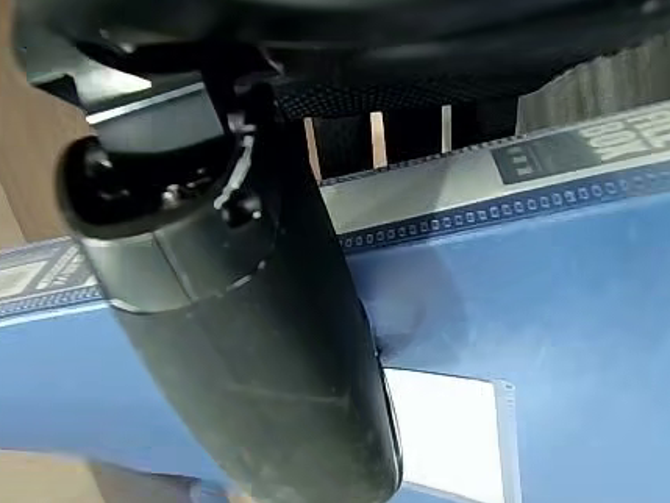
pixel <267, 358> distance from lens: 7.8 centimetres
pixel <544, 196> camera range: 9.5 centimetres
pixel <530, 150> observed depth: 10.5 centimetres
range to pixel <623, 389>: 11.4 centimetres
